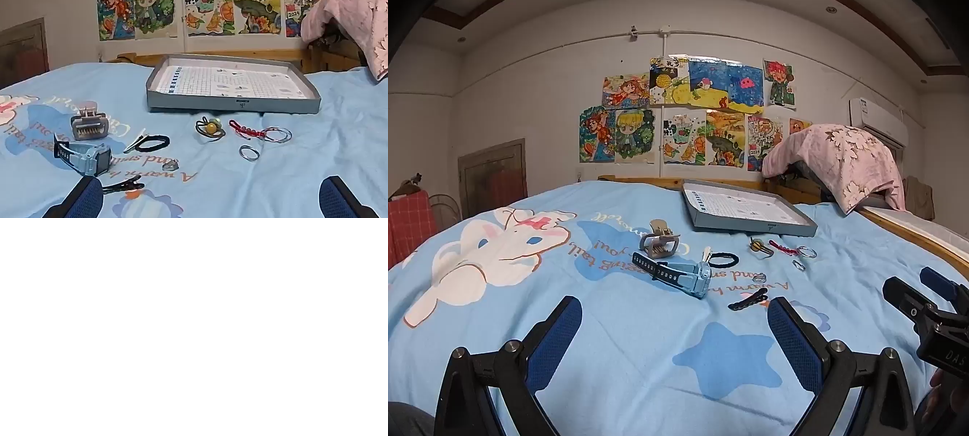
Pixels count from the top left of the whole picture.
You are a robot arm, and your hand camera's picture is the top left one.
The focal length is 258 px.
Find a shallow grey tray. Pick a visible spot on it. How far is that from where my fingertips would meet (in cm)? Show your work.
Where the fingertips would meet: pixel (211, 176), depth ≈ 12.9 cm
Shallow grey tray: pixel (234, 107), depth ≈ 48.3 cm
Forward = object depth - fingertip depth = 48.3 - 12.9 = 35.4 cm
Right of the fingertips ≈ 4.7 cm
Down from the fingertips ≈ -3.4 cm
Straight-line distance = √(forward² + right² + down²) = √(35.4² + 4.7² + (-3.4)²) = 35.9 cm
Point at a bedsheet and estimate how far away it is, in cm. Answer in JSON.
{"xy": [353, 157], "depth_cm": 26.9}
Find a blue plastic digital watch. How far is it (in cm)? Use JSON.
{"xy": [84, 156], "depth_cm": 29.2}
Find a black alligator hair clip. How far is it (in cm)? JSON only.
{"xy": [127, 185], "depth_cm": 26.3}
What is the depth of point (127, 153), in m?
0.36
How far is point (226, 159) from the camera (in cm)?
33.2
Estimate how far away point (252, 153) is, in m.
0.34
